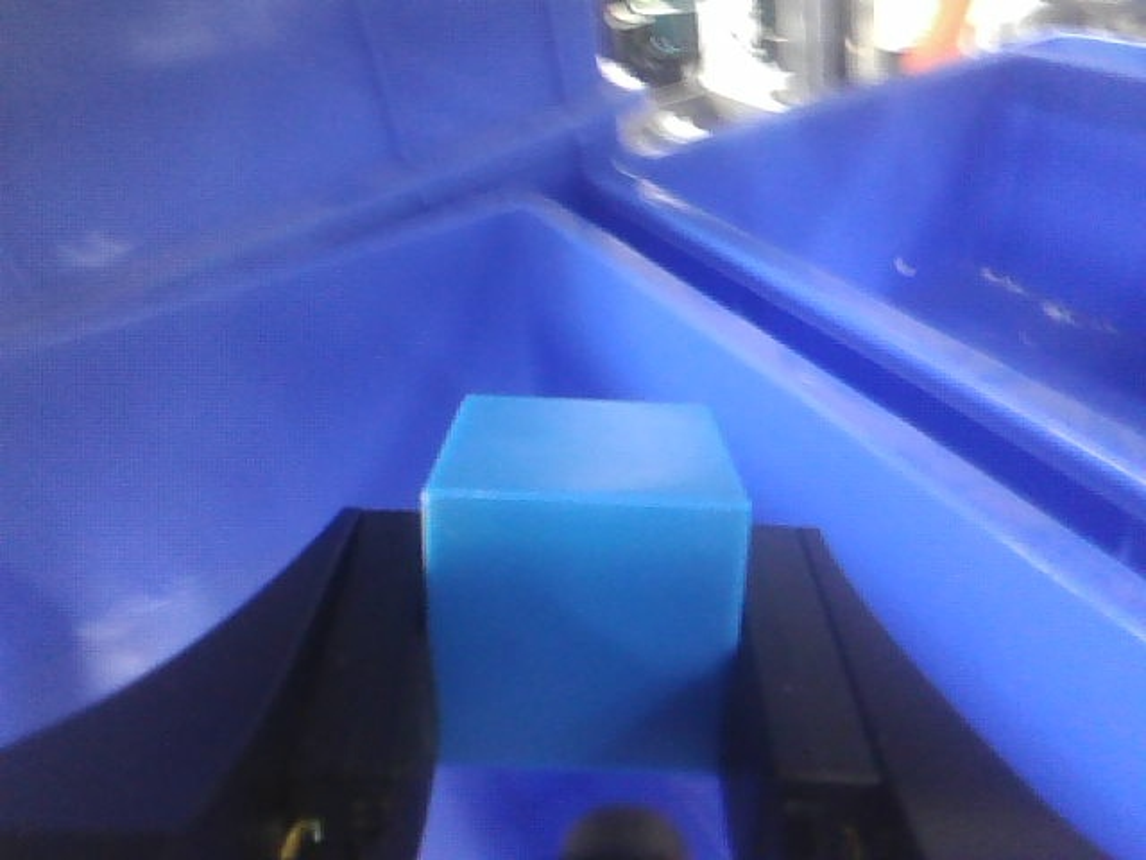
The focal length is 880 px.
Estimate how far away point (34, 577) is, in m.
0.449
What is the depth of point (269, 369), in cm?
45.9
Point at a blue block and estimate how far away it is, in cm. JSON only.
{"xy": [586, 520], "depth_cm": 9.4}
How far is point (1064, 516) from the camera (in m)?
0.284
